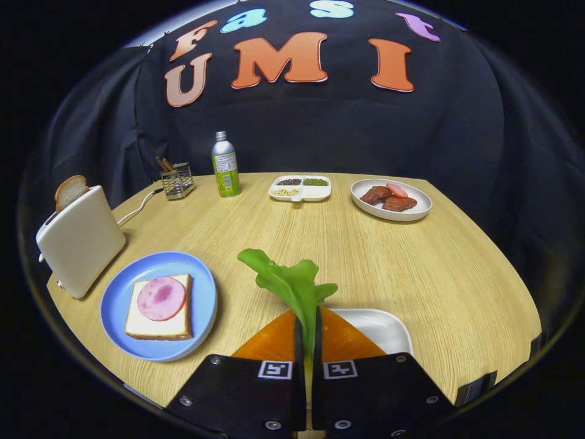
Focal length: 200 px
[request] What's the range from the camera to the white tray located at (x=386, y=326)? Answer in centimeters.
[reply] 16.7 centimeters
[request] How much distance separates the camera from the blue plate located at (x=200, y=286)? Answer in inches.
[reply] 9.1 inches
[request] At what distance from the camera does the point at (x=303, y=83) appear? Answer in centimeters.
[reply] 55.2 centimeters
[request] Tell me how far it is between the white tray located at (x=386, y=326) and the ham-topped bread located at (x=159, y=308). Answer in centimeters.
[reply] 25.8 centimeters
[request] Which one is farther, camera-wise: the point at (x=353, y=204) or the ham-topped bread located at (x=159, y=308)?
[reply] the point at (x=353, y=204)
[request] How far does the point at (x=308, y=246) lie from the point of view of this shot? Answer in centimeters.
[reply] 32.9 centimeters
